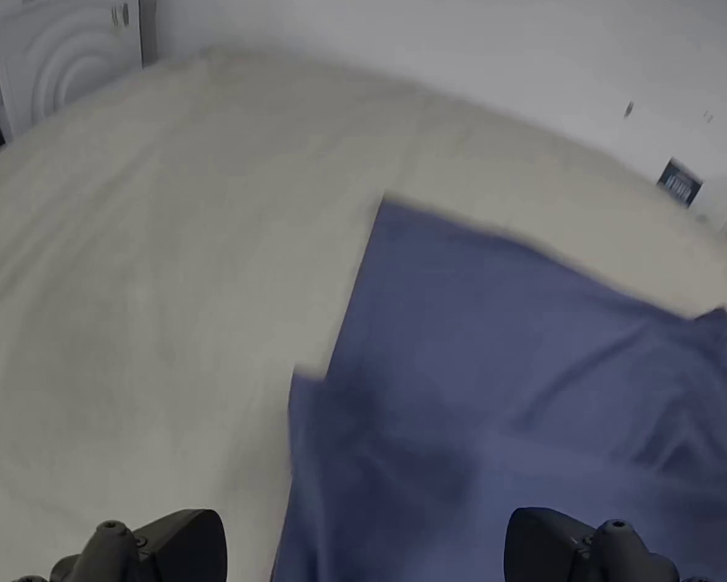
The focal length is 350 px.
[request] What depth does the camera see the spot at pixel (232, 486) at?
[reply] Its depth is about 161 mm.
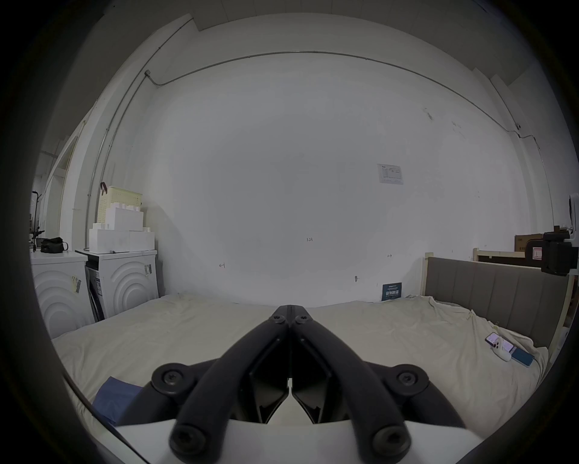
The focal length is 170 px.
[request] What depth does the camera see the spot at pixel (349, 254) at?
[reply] Its depth is about 1158 mm.
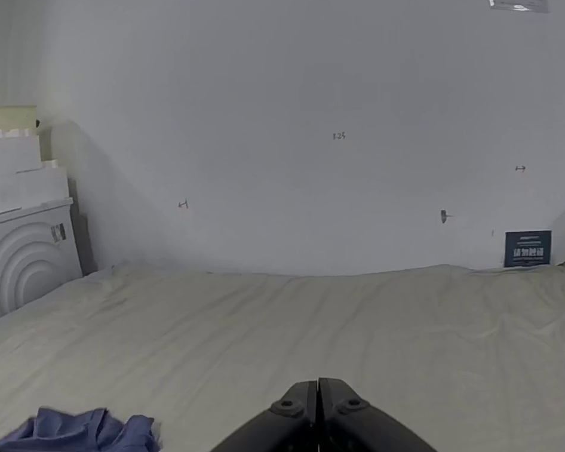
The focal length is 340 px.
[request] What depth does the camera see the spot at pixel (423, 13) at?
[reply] Its depth is about 923 mm.
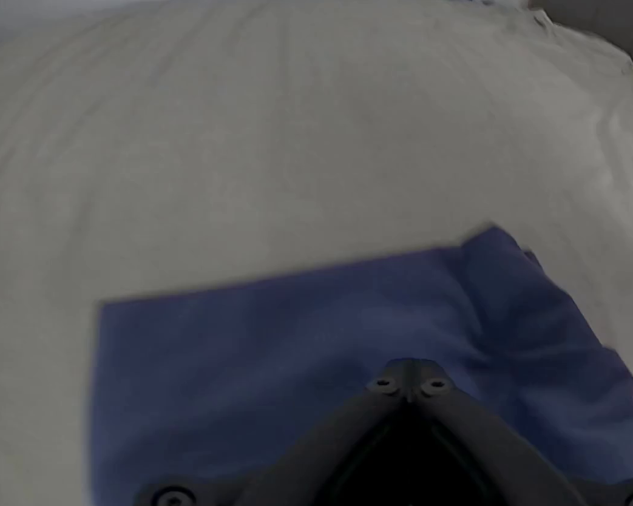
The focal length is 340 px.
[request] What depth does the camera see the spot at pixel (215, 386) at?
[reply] Its depth is about 148 mm.
